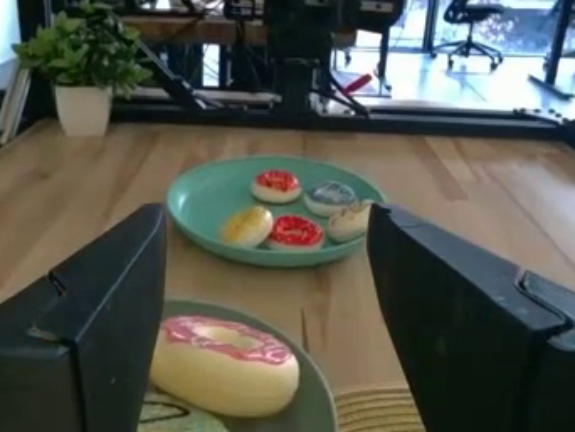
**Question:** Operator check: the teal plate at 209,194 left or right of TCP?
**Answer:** left

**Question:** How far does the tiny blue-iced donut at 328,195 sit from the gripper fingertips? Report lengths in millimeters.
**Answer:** 415

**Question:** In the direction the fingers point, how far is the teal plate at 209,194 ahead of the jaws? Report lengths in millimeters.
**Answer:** 390

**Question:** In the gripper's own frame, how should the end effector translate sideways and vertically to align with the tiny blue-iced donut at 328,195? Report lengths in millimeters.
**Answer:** 83 right, 174 down

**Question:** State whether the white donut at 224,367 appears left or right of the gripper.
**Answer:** left

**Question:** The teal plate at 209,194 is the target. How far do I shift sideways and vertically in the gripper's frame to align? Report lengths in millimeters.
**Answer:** 30 left, 184 down

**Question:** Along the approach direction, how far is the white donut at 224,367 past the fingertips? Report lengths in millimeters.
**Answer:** 108

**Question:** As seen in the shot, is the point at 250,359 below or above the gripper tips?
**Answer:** below

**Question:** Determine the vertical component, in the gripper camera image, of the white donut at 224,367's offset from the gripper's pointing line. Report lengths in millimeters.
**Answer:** 135 down

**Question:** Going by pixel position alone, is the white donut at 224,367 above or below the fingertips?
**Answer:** below

